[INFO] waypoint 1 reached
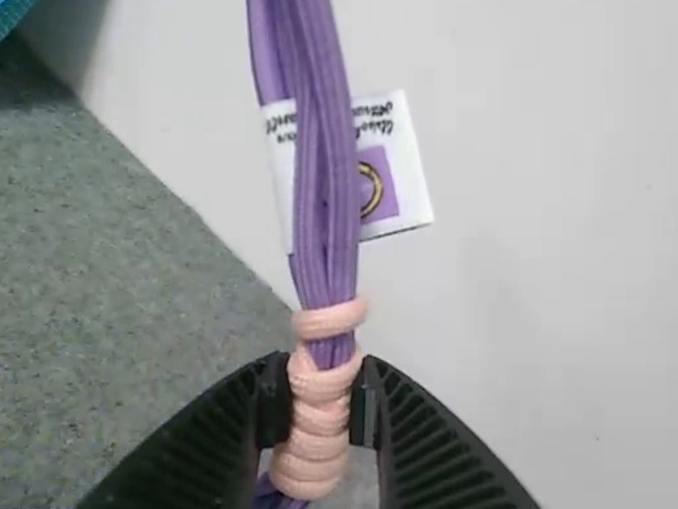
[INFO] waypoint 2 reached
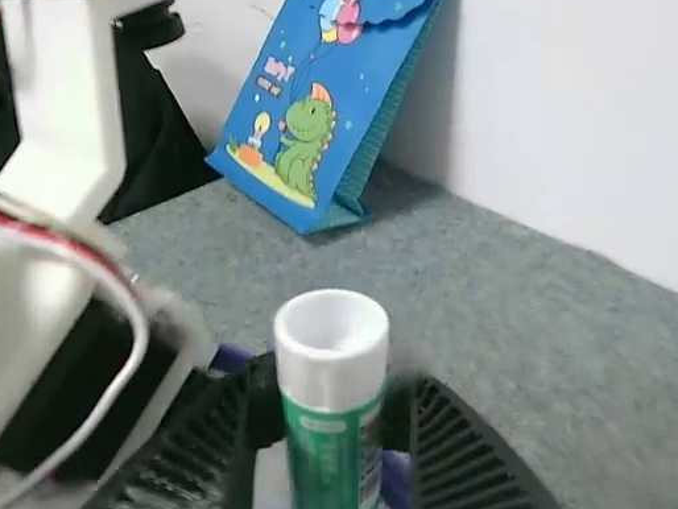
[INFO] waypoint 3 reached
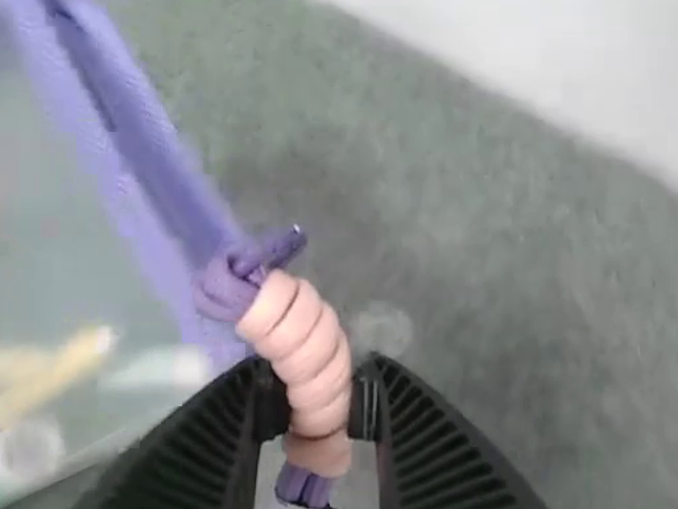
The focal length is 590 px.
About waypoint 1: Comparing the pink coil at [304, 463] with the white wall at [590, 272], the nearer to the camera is the pink coil.
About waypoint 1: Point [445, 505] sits 0.086 meters from the camera.
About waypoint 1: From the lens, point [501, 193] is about 0.436 meters away.
